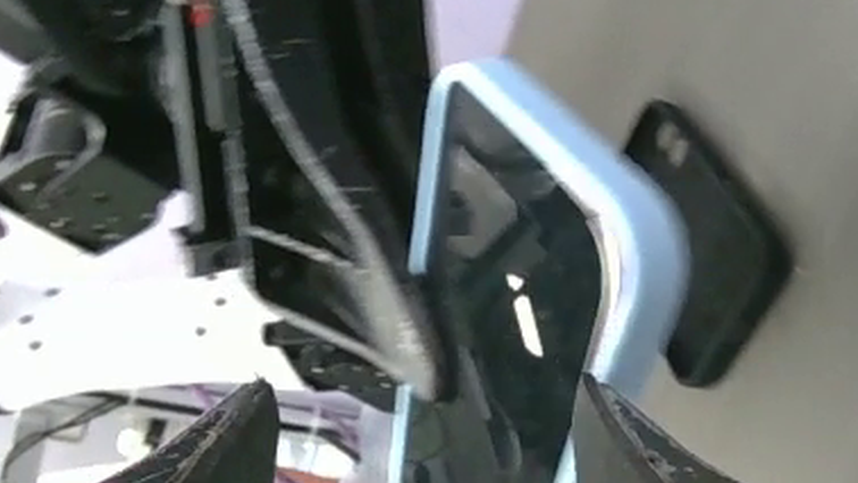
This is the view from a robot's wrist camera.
A gripper starting at the camera moves straight at a fixed speed. Which of the dark phone located at (738, 250) or the blue-cased phone located at (548, 248) takes more time to reach? -> The dark phone.
If the blue-cased phone located at (548, 248) were moved slightly leftward in the frame, would it get farther from the dark phone located at (738, 250) in the image? -> Yes.
Listing them left to right as the camera sees them, which should I name first, the dark phone located at (738, 250) or the blue-cased phone located at (548, 248)? -> The blue-cased phone.
If pixel size alone were used to judge real size, would that method underestimate or overestimate the blue-cased phone located at (548, 248) relative to the dark phone located at (738, 250)? -> Overestimate.
